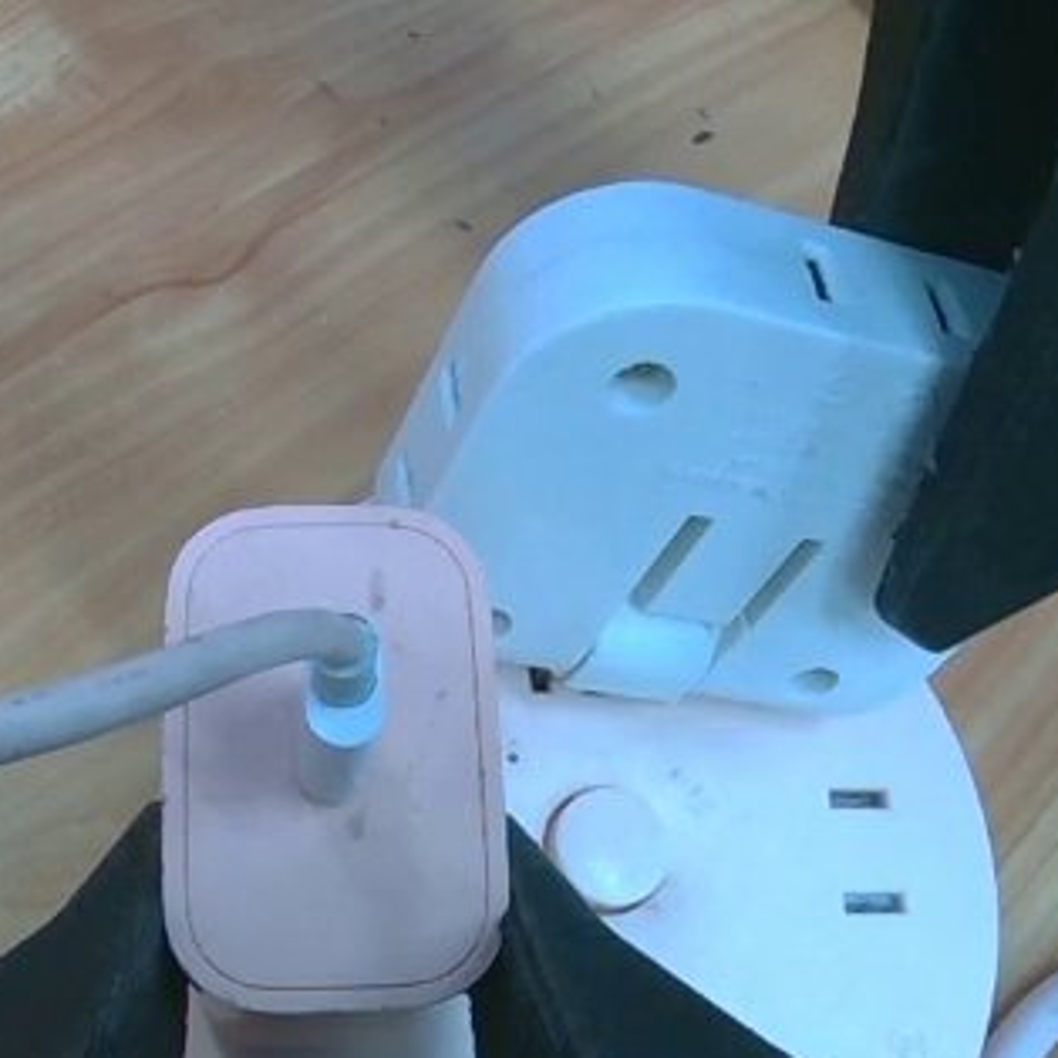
> Hey, in this wrist-cam shot, is the white adapter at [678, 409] down or up from the plug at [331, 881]?
up
> If the robot picked up the plug, which horizontal direction would it need to carry it to reach the white adapter?
right
> At a 7 centimeters opening, is the plug too wide for the gripper fingers? Return a boolean.
false
